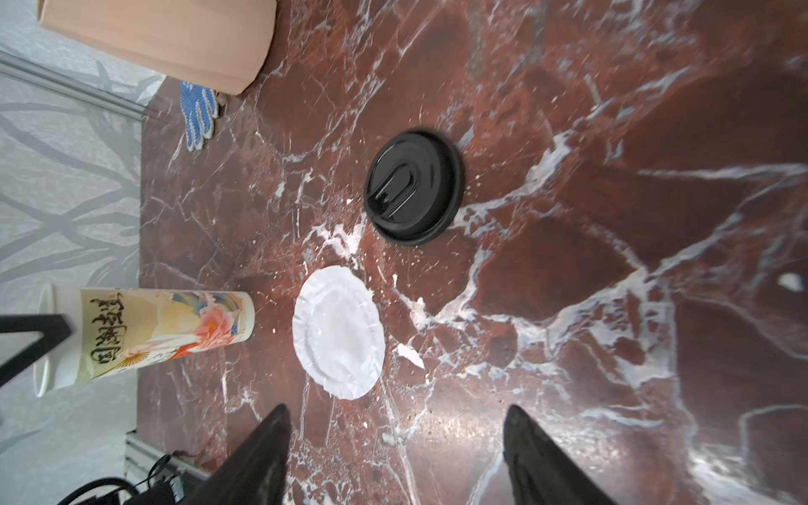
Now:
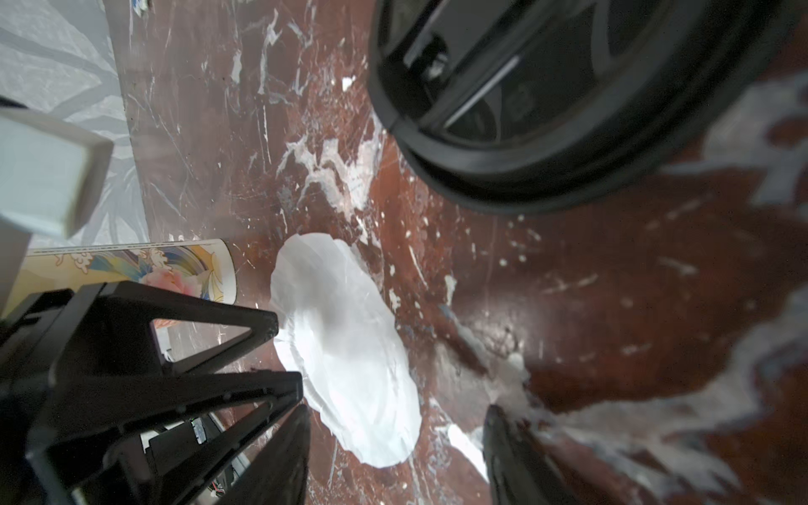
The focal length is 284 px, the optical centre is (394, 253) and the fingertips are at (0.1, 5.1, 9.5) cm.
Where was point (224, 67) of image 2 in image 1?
[270, 188]
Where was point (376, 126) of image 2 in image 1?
[362, 218]
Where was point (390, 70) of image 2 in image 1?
[370, 200]
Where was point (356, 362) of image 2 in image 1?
[349, 334]
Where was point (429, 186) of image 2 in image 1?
[385, 239]
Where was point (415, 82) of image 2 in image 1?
[379, 203]
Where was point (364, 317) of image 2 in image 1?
[355, 305]
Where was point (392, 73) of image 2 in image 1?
[371, 201]
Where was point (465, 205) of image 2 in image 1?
[398, 243]
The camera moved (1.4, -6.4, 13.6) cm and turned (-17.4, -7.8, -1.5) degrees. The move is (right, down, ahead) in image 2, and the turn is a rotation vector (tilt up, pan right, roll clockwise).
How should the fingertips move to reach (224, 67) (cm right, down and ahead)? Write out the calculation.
In image 1: (270, 188)
Lens distortion: small
With the camera's turn undone = (270, 188) rotated by (17.4, 7.8, 1.5) degrees = (305, 90)
Shift in x = 305 - 224 = 81 px
Pixels from centre = 305 - 394 = -89 px
Depth = (focal length * move right - pixels from centre * move ahead) / shift = (284 * 1.4 - (-89) * 13.6) / 81 = (397.6 - (-1210.4)) / 81 = 1608 / 81 = 19.9 cm
Right of the camera ≈ -11.9 cm
Down from the camera ≈ -12.2 cm
From the fingertips = (right, down, depth) - fingertips = (-11.9, -12.2, 19.9) - (0.1, 5.1, 9.5) = (-12.0, -17.3, 10.4) cm
Is that point where the fingertips would close? no
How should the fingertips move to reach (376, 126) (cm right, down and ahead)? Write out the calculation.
In image 1: (362, 218)
Lens distortion: small
With the camera's turn undone = (362, 218) rotated by (17.4, 7.8, 1.5) degrees = (402, 124)
Shift in x = 402 - 376 = 26 px
Pixels from centre = 402 - 394 = 8 px
Depth = (focal length * move right - pixels from centre * move ahead) / shift = (284 * 1.4 - 8 * 13.6) / 26 = (397.6 - 108.8) / 26 = 288.8 / 26 = 11.1 cm
Right of the camera ≈ -0.7 cm
Down from the camera ≈ -4.7 cm
From the fingertips = (right, down, depth) - fingertips = (-0.7, -4.7, 11.1) - (0.1, 5.1, 9.5) = (-0.8, -9.8, 1.6) cm
Is that point where the fingertips would close? no
